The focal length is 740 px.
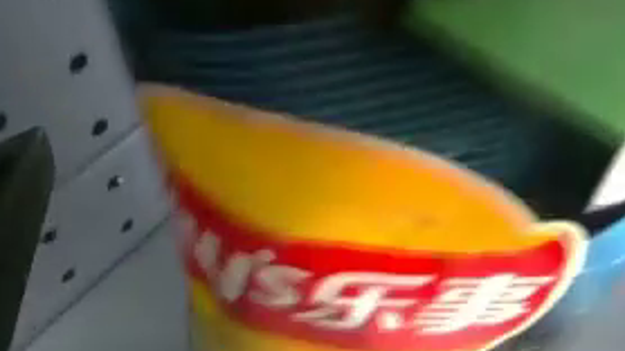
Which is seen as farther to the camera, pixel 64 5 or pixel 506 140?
pixel 64 5

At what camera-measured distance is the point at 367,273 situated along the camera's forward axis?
0.232 ft

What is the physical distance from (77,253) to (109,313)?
0.90 inches

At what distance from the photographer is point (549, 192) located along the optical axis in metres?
0.063

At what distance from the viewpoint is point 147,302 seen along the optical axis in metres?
0.242

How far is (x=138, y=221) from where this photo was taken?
25.1 centimetres

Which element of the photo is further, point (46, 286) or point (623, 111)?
point (46, 286)

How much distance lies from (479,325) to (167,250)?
190 mm

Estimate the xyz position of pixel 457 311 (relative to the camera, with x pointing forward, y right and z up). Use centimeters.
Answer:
(7.5, 1.5, -1.4)

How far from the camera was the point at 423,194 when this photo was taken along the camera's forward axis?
6.2cm

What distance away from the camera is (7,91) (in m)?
0.192

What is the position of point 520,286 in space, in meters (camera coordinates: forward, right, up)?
(0.074, 0.021, -0.011)

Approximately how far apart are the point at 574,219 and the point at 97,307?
0.203 metres

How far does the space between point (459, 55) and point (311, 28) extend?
0.035 feet

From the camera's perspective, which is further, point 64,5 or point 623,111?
point 64,5

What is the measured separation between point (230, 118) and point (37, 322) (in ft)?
0.646

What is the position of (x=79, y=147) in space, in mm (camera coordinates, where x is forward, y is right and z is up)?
(218, -70, 8)

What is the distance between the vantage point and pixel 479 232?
0.066 meters

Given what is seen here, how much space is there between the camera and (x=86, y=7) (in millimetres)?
198

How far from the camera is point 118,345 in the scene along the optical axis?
0.766 feet
